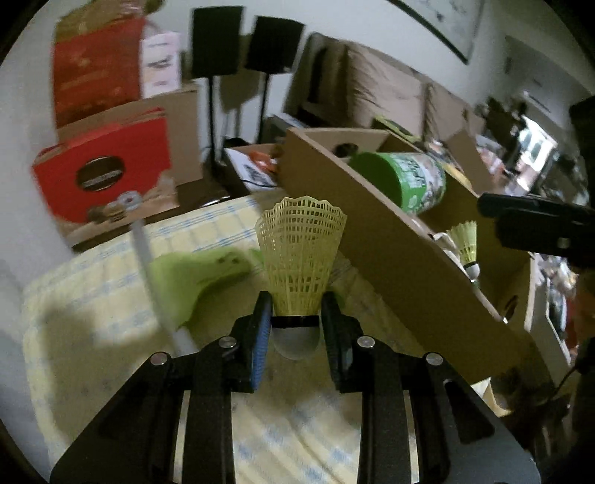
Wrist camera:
(1) Which is further off, the spot at pixel column 180, row 121 or the spot at pixel column 461, row 327?
1. the spot at pixel column 180, row 121 2. the spot at pixel column 461, row 327
Solution: 1
(2) From the camera, how far is the cardboard box at pixel column 402, row 253?
1. 60 millimetres 2. 342 millimetres 3. 192 millimetres 4. 107 millimetres
Solution: 3
(3) how far away is the spot at pixel column 457, row 158 from the camera in this shot
1. 582 millimetres 2. 930 millimetres
Solution: 2
(4) What's the straight distance from the spot at pixel column 463, row 205 over to the cardboard box at pixel column 402, row 253?
1. 442 millimetres 2. 223 millimetres
Solution: 2
(5) the depth at the spot at pixel column 105, row 265?
1. 378 millimetres 2. 189 millimetres 3. 94 millimetres
Solution: 2
(6) How much more depth does the spot at pixel column 463, row 205 have than the spot at pixel column 376, row 276?
1. 72 millimetres 2. 37 millimetres
Solution: 1
(7) How far does the spot at pixel column 150, row 221 lie from the point of view of this shot?
1. 466 millimetres 2. 176 millimetres 3. 287 millimetres
Solution: 1
(8) Between the spot at pixel column 461, row 327 and the spot at pixel column 150, row 221, how far is it?
1. 388 millimetres 2. 596 millimetres
Solution: 2
